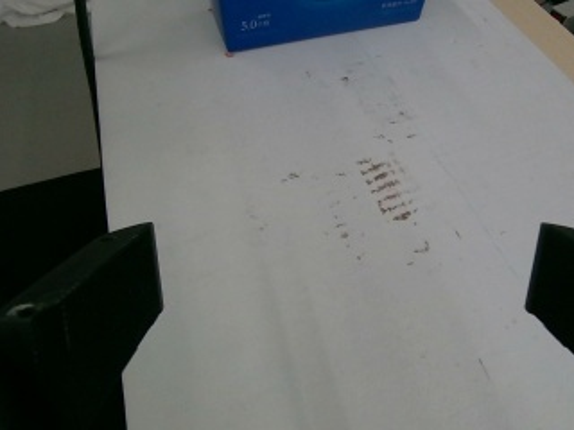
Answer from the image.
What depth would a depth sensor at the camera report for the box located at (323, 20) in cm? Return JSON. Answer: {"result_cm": 44.6}
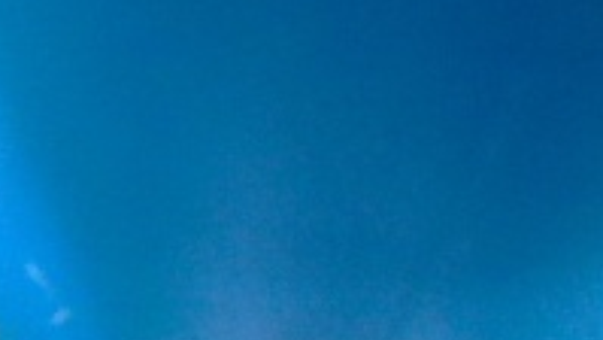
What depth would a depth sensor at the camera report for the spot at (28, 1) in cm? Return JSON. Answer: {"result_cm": 3.8}
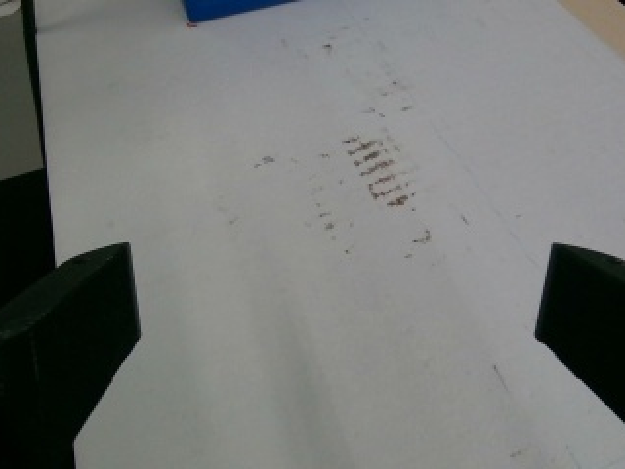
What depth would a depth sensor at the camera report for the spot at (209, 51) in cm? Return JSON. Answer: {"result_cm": 39.1}
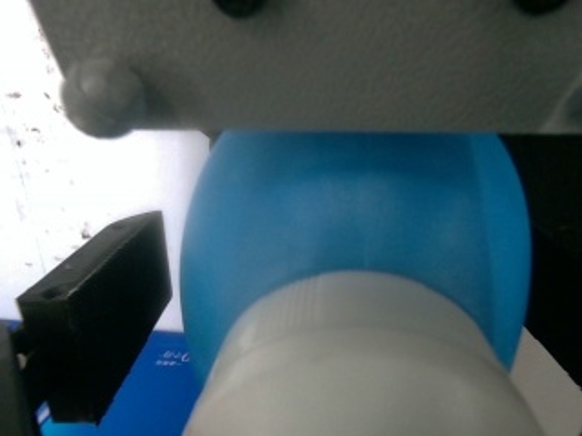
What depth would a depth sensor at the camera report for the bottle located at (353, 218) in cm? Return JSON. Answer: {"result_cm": 7.2}
